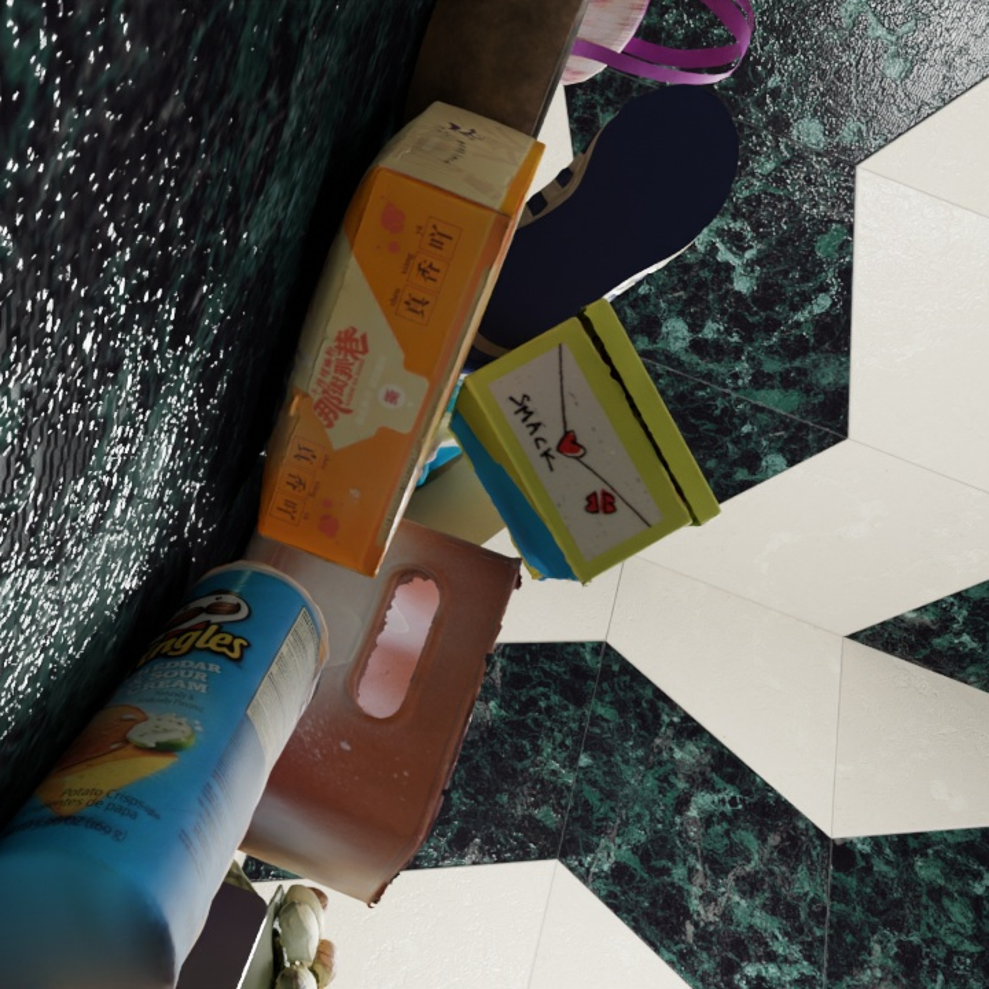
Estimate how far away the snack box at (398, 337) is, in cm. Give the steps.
Edge pixels: (473, 111), (307, 553)
True span ≈ 23.3 cm
Span in pixels = √((473 - 307)² + (553 - 111)²) = 472 px
Focal length ≈ 1260 px
Depth = focal length · true span / span in pixels = 1260 · 23.3 / 472 = 62.2 cm
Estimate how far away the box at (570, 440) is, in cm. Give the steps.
Edge pixels: (517, 347), (630, 557)
True span ≈ 13.1 cm
Span in pixels = √((630 - 517)² + (557 - 347)²) = 238 px
Depth = focal length · true span / span in pixels = 1260 · 13.1 / 238 = 69.4 cm
